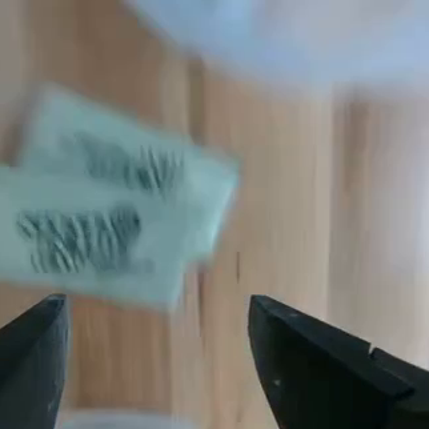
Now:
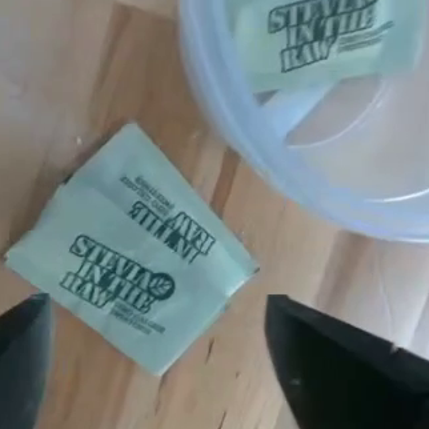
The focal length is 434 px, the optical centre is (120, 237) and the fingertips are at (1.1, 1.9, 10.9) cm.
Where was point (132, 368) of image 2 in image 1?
[145, 312]
